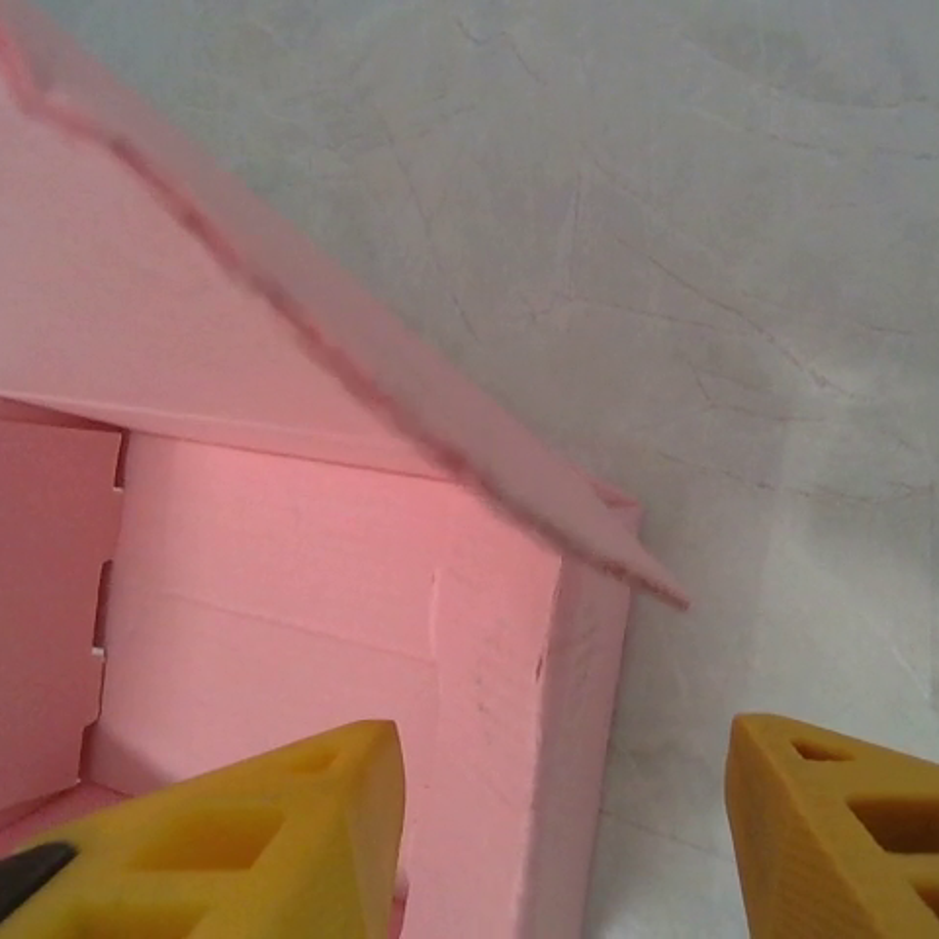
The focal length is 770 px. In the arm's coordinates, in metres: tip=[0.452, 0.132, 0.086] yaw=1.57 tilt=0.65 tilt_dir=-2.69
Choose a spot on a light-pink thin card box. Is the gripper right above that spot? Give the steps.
Light-pink thin card box: pixel (249, 527)
Spot straight below the gripper: (671, 677)
Error right in the image ≈ -0.110 m
Error up in the image ≈ 0.034 m
Image right, in the arm's axes = (cos(yaw), sin(yaw)) = (cos(1.57), sin(1.57)) = (0.001, 1.000)
Image up, in the arm's axes = (-sin(yaw), cos(yaw)) = (-1.000, 0.001)
Move = error right × image right + error up × image up = -0.110 × (0.001, 1.000) + 0.034 × (-1.000, 0.001) = (-0.034, -0.110) m
Target = tip + move = (0.452, 0.132) + (-0.034, -0.110) = (0.418, 0.022) m
Length of the move = √((-0.034)² + (-0.110)²) = 0.115 m
Lined up (within 0.02 m)? 0.115 ≥ 0.02, so no
